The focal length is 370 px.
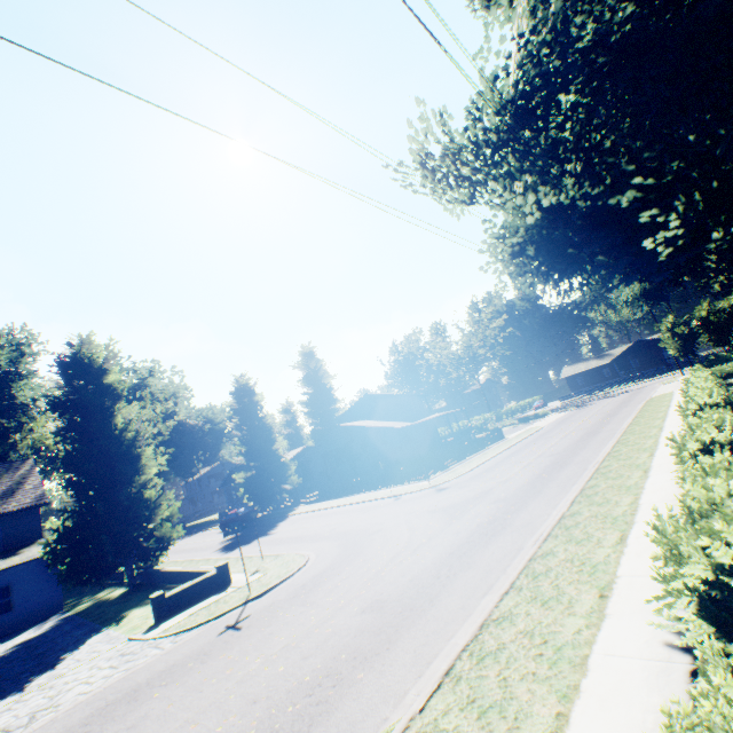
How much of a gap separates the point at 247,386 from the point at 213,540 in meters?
16.6

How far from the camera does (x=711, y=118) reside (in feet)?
25.8

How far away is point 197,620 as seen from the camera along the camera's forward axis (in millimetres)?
12023

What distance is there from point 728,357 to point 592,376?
124 ft

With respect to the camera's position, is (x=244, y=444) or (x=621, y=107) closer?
(x=621, y=107)

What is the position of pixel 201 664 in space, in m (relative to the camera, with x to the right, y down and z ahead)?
(-4.03, 7.27, 8.93)

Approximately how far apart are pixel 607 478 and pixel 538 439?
17501mm

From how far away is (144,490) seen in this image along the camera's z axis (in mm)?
20984

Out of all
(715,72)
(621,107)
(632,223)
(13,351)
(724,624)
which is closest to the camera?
(724,624)

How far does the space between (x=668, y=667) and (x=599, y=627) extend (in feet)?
3.75

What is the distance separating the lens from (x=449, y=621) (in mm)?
7363

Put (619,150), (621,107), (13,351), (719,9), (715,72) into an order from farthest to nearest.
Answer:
(13,351)
(619,150)
(621,107)
(715,72)
(719,9)

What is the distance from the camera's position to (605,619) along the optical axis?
19.0 feet

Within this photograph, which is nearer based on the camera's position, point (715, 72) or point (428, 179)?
point (715, 72)

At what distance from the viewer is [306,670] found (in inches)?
285

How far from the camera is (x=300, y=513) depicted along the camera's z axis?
3128 cm

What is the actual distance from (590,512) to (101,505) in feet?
75.7

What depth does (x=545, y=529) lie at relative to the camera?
1048 centimetres

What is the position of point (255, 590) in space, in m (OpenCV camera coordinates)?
(-3.98, 8.07, 13.21)

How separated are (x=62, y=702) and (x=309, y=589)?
6526 mm

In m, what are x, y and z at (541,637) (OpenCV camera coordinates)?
(2.78, 4.31, 5.83)

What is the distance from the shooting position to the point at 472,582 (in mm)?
8703

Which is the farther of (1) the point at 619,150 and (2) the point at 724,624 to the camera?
(1) the point at 619,150
